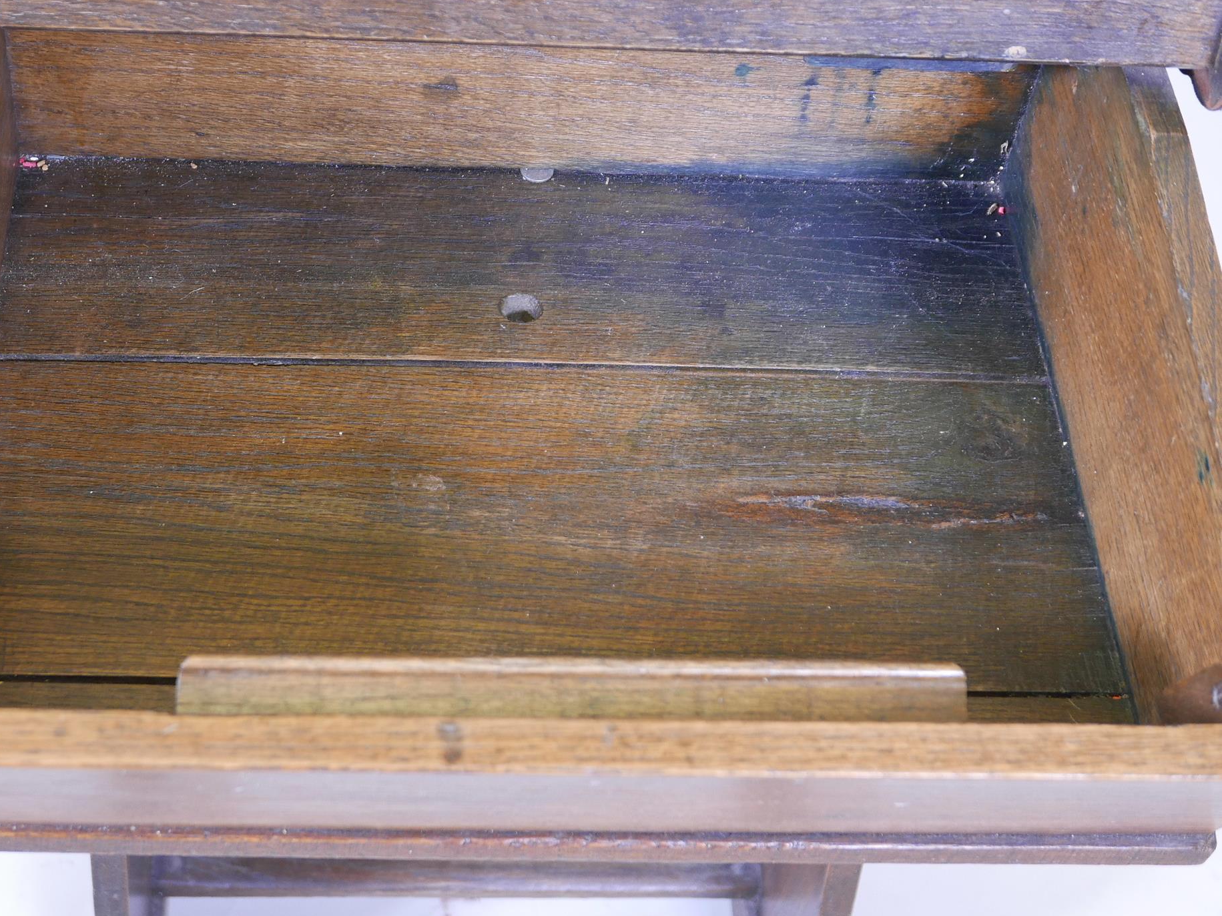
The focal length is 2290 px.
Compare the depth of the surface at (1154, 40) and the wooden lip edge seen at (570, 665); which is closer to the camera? The wooden lip edge seen at (570, 665).
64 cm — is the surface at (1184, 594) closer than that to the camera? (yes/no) No.
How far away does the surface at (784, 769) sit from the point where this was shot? 95.1 cm.
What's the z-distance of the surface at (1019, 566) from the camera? 113.5 cm.
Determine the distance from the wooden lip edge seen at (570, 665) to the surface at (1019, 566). 27.4 cm.
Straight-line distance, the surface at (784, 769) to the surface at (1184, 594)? 23.5 cm.
